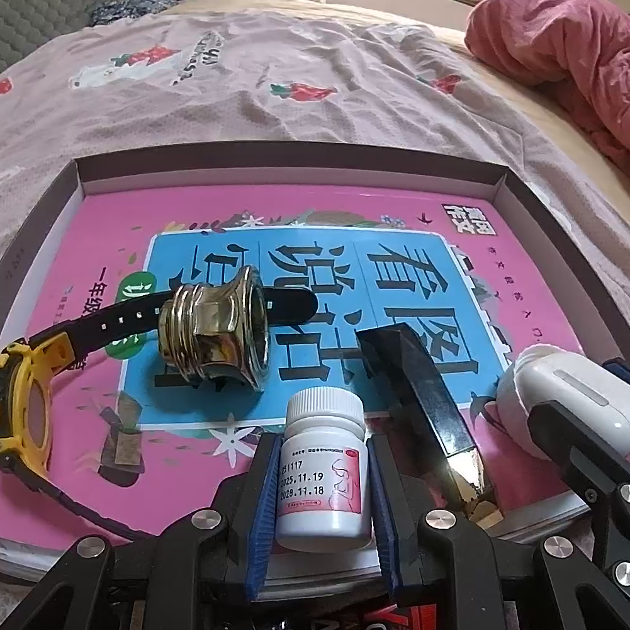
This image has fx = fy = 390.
**With depth measured from the camera, does `depth(the black-and-gold bar located at x=429, y=411) < depth(the pink book located at x=335, y=221)` hold?
[a] no [b] yes**
[b] yes

**Moving the chrome threaded fitting located at x=215, y=335 the greatest distance sideways to touch a side border, which border, left or right, would it touch?
[a] left [b] right**
[b] right

**In a mirrored, selfie-style preview of this shot, which way from the pink book located at x=335, y=221 is the chrome threaded fitting located at x=215, y=335: right or left?
[a] right [b] left**
[a] right

**Which side of the white pill bottle located at x=325, y=467, left or right as the camera sees it, would you poke so that it slides closer to the black-and-gold bar located at x=429, y=411?
[a] left [b] right**
[a] left

**With a barrier placed midway between the yellow-and-black watch located at x=20, y=411 and the white pill bottle located at x=325, y=467, which side of it in the image, right or left, would the arm reach to grab the yellow-and-black watch located at x=20, y=411?
[a] right [b] left**
[b] left

